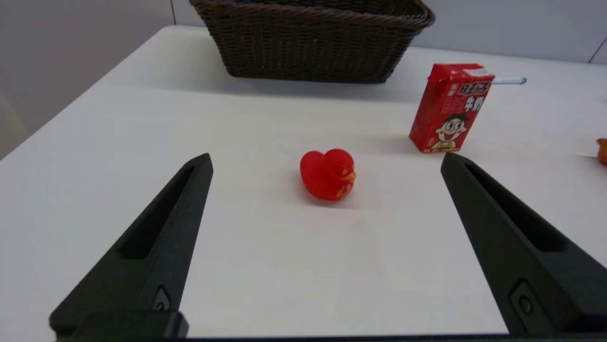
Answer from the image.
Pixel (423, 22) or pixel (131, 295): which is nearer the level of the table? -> pixel (423, 22)
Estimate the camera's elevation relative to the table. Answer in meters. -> 0.188
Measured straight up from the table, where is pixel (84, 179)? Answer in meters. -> 0.000
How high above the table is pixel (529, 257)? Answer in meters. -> 0.129
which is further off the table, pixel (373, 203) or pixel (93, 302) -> pixel (93, 302)
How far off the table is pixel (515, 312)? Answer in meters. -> 0.113
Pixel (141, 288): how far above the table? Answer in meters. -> 0.124
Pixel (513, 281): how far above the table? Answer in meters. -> 0.119
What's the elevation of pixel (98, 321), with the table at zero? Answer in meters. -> 0.126
